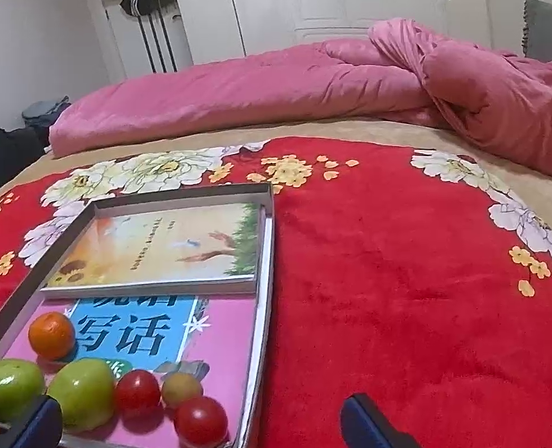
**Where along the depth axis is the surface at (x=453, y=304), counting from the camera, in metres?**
0.233 m

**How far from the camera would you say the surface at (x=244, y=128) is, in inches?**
28.1 in

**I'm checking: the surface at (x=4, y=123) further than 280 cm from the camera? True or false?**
false

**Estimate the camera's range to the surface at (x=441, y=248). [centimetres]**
28.6 cm

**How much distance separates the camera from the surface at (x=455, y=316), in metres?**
0.224 m

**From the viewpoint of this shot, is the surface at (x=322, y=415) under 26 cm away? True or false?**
true

